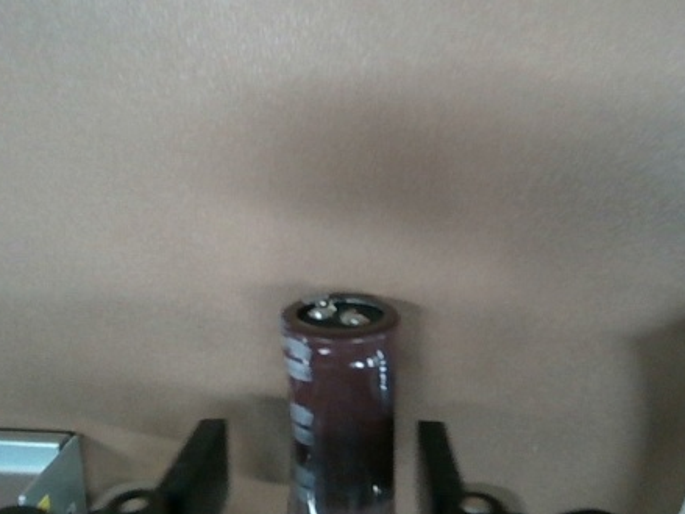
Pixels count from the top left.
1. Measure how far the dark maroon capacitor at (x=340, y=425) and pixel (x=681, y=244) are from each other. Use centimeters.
approx 9.7 centimeters
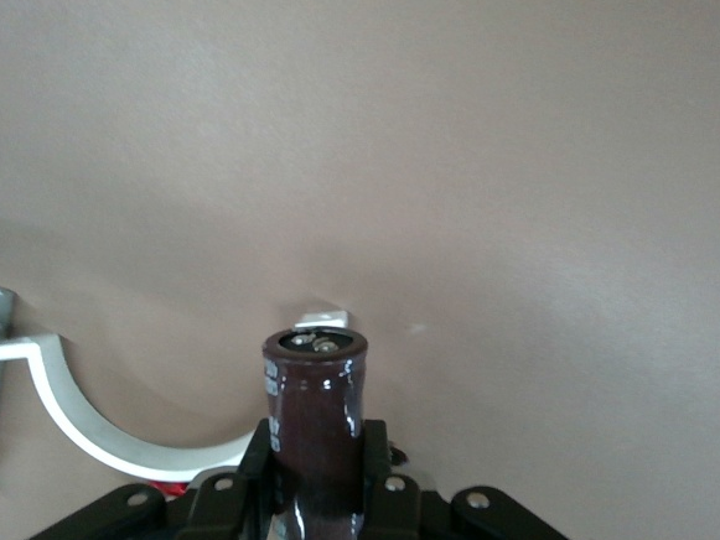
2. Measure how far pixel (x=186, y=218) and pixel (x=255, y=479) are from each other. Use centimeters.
approx 18.7 centimeters
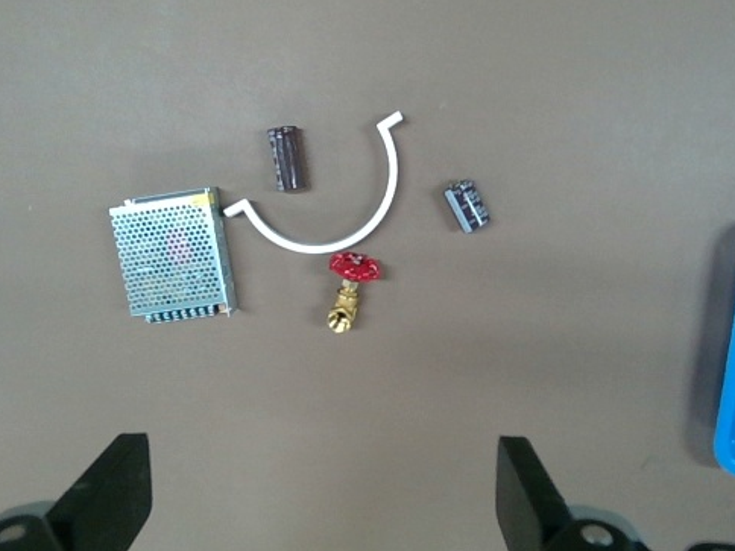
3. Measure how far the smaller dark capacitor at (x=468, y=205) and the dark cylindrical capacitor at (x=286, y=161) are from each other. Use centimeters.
approx 18.1 centimeters
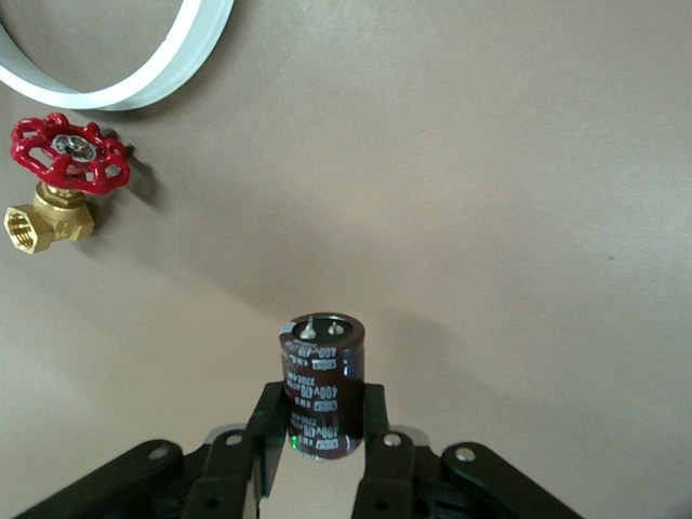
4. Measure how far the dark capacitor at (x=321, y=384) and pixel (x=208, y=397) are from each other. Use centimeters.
approx 15.8 centimeters
